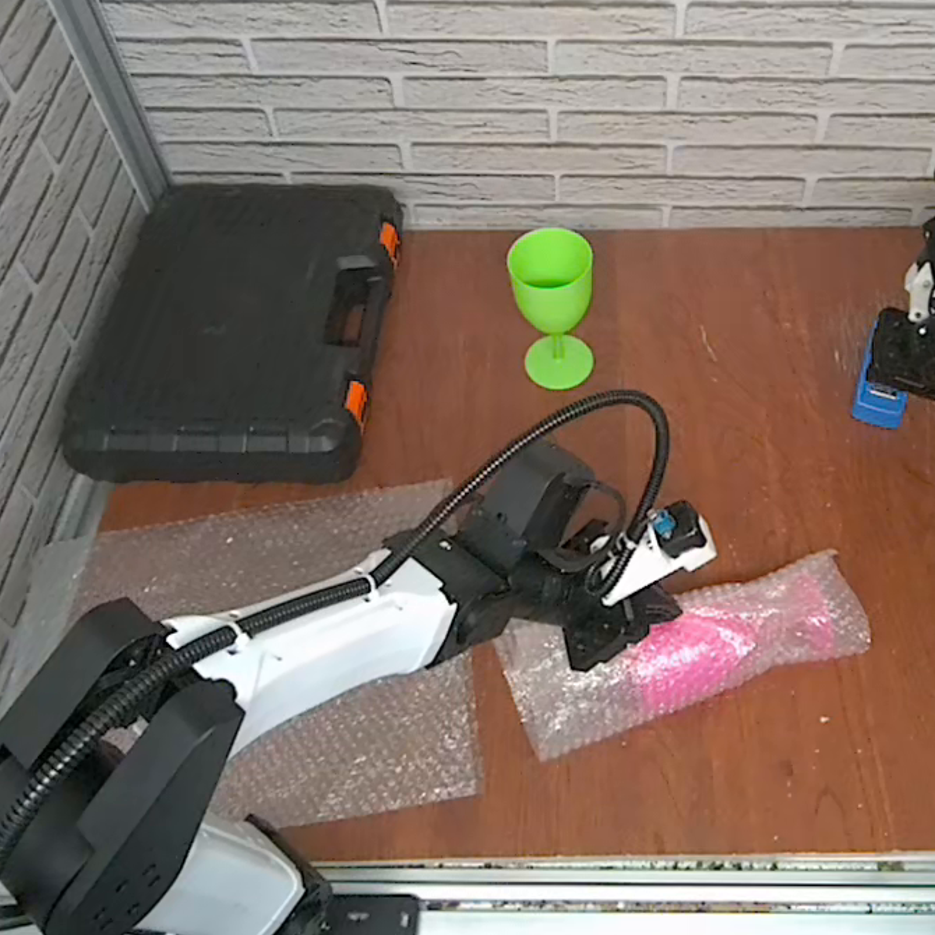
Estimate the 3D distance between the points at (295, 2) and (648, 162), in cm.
42.3
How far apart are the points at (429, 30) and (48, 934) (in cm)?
85.2
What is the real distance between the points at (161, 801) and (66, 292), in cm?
73.9
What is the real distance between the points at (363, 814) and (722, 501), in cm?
42.6
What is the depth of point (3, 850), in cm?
40.1
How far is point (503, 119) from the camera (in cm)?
114.8
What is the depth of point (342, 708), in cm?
87.0
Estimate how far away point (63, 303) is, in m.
1.016
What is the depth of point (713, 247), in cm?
122.1
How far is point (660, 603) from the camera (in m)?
0.783
